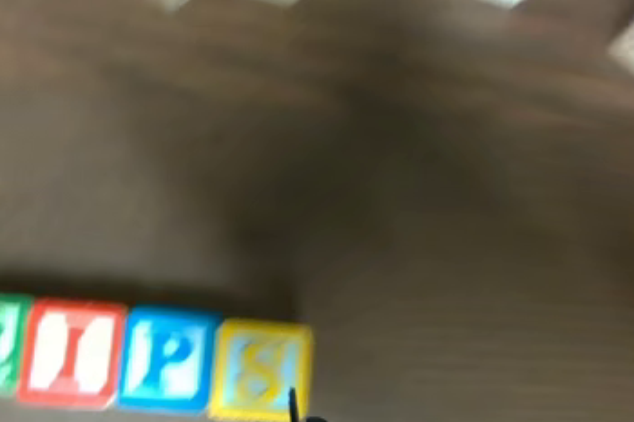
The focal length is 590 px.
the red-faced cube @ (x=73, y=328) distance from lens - 18.7 centimetres
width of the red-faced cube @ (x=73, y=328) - 2.9 centimetres
